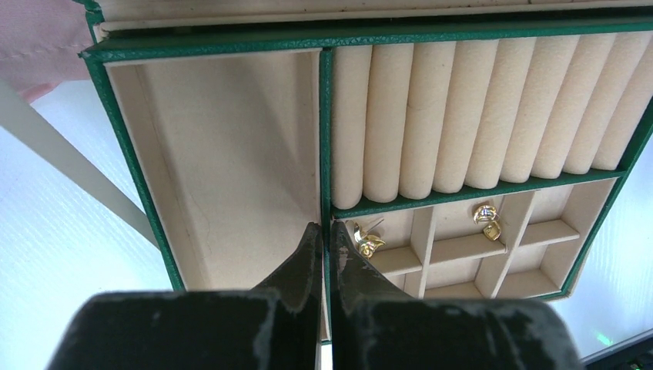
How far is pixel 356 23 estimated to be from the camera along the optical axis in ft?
0.366

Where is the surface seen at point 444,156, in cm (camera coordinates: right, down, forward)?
(4.7, -1.2, 13.7)

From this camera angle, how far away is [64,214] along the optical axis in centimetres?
18.8

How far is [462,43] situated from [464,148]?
0.133ft

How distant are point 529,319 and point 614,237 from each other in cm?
34.0

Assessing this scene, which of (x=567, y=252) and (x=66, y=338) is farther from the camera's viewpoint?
(x=567, y=252)

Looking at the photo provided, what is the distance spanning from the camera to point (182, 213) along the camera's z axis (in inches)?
5.59

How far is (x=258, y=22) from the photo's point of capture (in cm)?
10.6

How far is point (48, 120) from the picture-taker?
0.168 meters

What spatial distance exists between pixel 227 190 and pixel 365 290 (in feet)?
0.285

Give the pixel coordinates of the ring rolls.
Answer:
[462, 116]

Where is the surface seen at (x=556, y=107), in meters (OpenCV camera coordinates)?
(0.094, -0.033, 0.138)

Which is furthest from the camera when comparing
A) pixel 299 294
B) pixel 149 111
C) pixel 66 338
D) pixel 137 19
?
pixel 149 111

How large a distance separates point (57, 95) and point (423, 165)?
7.06 inches

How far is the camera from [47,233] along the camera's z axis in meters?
0.191

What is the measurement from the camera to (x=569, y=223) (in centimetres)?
18.4

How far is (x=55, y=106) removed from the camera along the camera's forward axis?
6.49 inches

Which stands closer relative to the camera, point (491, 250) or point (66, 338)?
point (66, 338)
